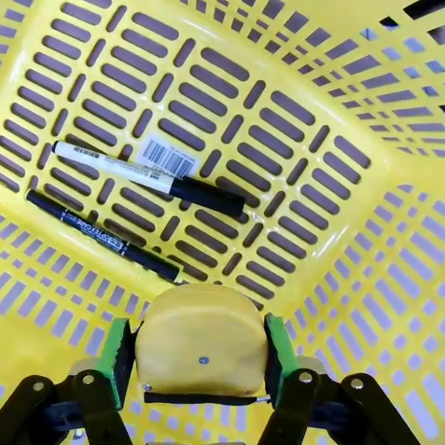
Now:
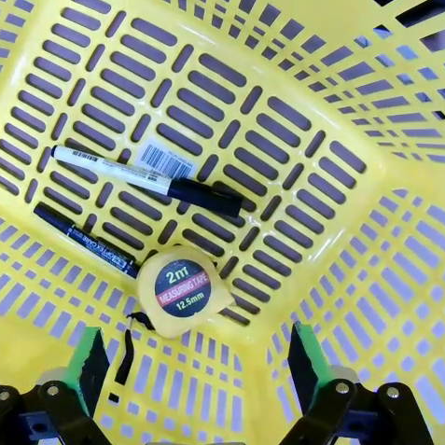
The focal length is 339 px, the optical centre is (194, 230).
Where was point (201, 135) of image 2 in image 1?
[204, 130]
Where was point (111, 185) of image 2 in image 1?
[113, 181]
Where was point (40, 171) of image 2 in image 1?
[41, 167]
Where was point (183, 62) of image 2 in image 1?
[185, 57]
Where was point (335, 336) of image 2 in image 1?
[341, 333]
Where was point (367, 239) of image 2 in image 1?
[372, 235]
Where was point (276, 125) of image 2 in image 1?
[280, 120]
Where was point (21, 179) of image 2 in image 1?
[22, 176]
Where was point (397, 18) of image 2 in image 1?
[405, 10]
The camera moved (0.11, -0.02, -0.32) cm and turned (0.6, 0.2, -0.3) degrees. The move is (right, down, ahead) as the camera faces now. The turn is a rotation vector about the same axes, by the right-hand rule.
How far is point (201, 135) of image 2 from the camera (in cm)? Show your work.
Match in image 1: (204, 130)
Lens distortion: small
Corrected for the turn = (204, 130) rotated by (-0.6, -0.2, 0.3) degrees = (203, 134)
Disparity in x = 203 - 201 = 2 px, too small to triangulate
Depth by eye: about 22.3 cm
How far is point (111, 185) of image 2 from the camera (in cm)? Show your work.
Match in image 1: (113, 181)
Lens distortion: small
Corrected for the turn = (113, 181) rotated by (-0.6, -0.2, 0.3) degrees = (112, 184)
Disparity in x = 112 - 111 = 1 px, too small to triangulate
Depth by eye: about 24.0 cm
